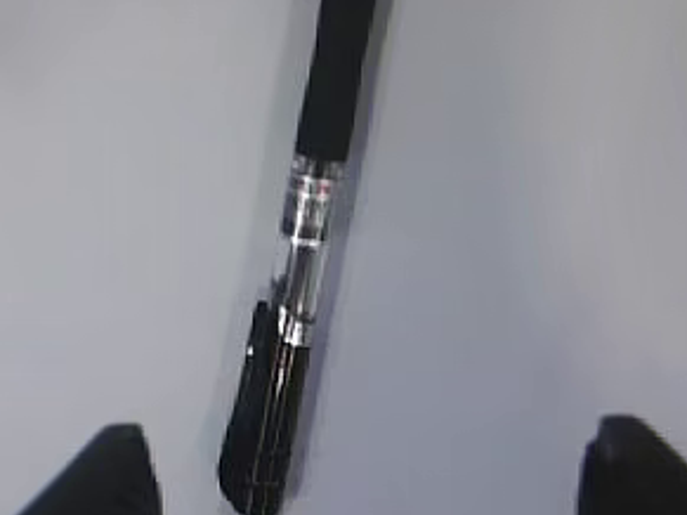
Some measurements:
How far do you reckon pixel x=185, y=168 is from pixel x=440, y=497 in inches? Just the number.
3.8

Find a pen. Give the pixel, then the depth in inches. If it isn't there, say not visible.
x=305, y=220, 9.8 in

